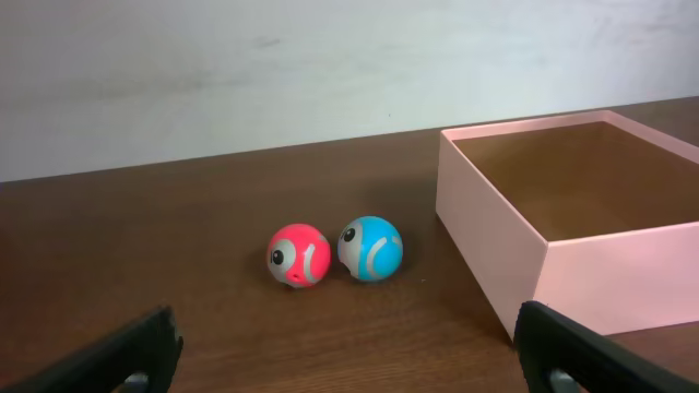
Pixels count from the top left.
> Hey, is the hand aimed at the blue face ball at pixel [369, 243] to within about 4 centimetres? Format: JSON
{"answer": false}
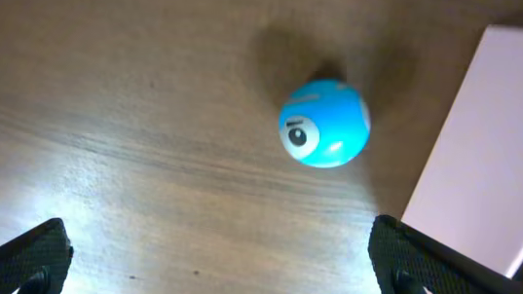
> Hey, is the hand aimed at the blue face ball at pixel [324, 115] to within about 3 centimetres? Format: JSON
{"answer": false}
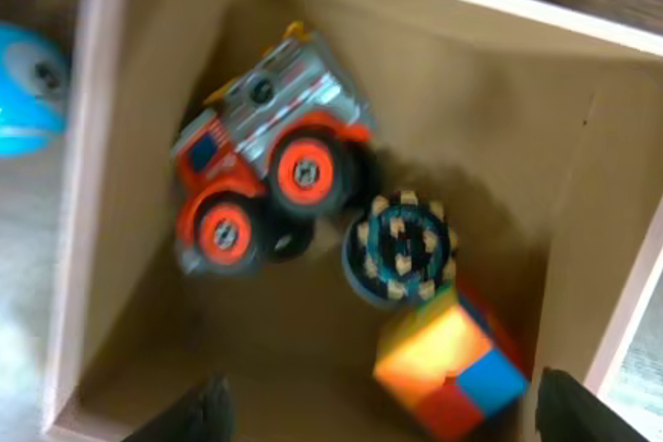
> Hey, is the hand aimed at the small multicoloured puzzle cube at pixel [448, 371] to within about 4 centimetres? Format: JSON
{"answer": false}
